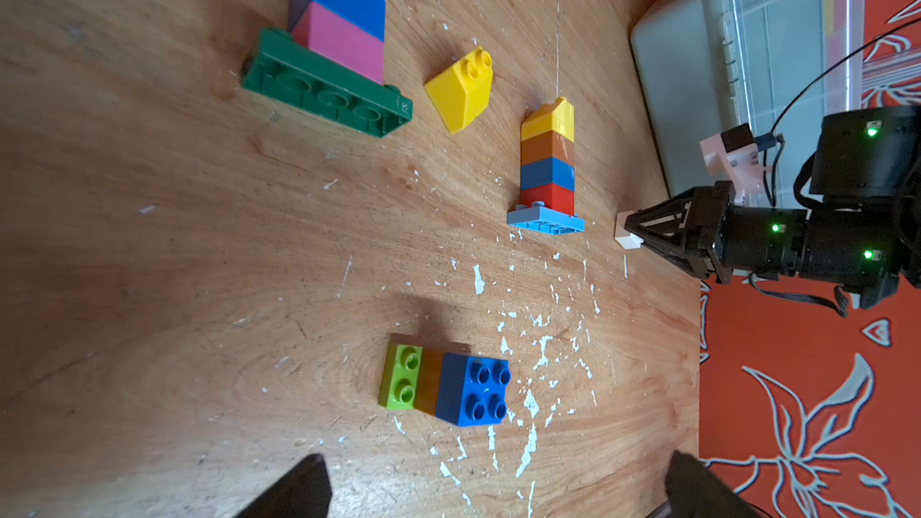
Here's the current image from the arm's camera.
The light blue plate @ <548, 221>: how do the jaws need to move on all three axes to get there (centimetres)? Round it. Answer in JSON. Count right and down and forward as positive. -> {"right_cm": 4, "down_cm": -1, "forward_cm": 18}
